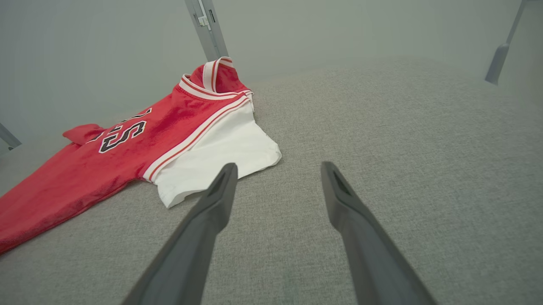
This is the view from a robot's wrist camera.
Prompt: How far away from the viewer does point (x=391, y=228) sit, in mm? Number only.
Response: 160

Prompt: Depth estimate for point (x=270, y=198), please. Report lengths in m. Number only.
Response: 0.197

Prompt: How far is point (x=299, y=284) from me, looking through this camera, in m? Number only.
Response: 0.146

